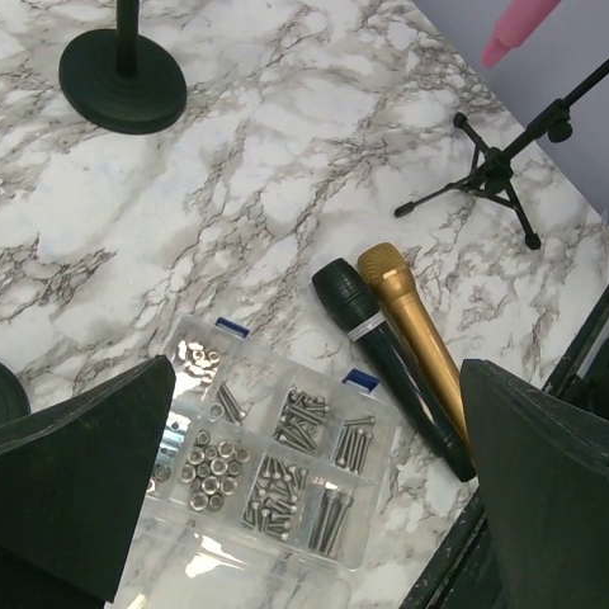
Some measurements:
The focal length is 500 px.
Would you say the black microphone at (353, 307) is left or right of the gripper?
From what I can see, right.
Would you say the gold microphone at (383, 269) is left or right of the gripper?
From what I can see, right.
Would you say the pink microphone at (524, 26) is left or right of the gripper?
From what I can see, right.
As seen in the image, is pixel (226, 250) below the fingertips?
No.
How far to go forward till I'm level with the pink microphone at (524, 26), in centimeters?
38.8 centimeters or so.
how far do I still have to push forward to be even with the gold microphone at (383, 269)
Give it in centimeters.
Estimated 24.4 centimeters.
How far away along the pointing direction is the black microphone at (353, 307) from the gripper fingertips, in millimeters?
202 millimeters or so.
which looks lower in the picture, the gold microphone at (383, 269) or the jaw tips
In the picture, the jaw tips appear lower than the gold microphone at (383, 269).
